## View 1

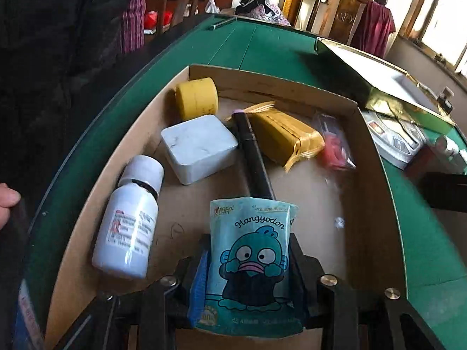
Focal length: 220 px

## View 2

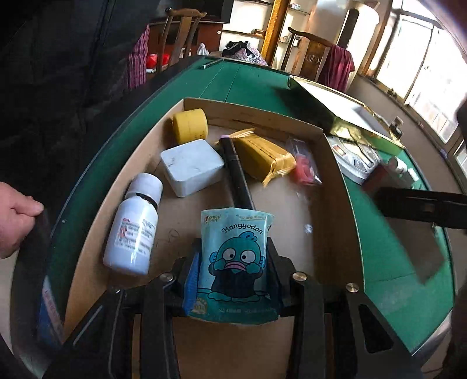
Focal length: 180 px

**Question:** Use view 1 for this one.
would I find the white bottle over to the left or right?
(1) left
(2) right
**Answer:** 1

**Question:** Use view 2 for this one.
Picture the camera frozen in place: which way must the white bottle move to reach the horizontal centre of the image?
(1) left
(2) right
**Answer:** 2

